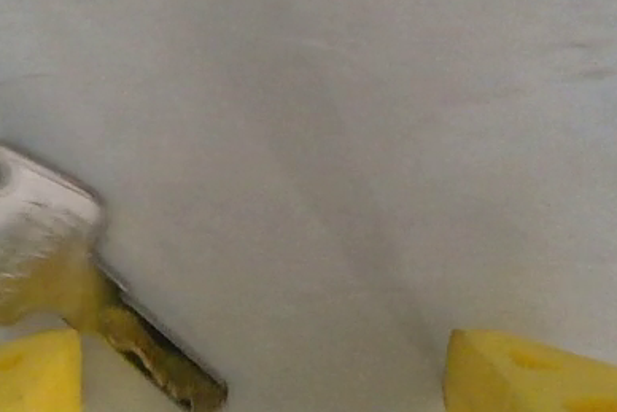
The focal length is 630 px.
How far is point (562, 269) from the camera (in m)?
0.093
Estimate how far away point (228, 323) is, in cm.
9.4
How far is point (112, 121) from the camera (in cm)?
9.0
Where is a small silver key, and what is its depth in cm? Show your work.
Location: (10, 228)
Endpoints: (21, 319), (92, 193)
Apparent size = sqrt((92 - 21)^2 + (319 - 193)^2) = 145 px
Real size ≈ 2.2 cm
Distance from the camera = focal length * real size / apparent size = 630 * 2.2 / 145 = 9.6 cm
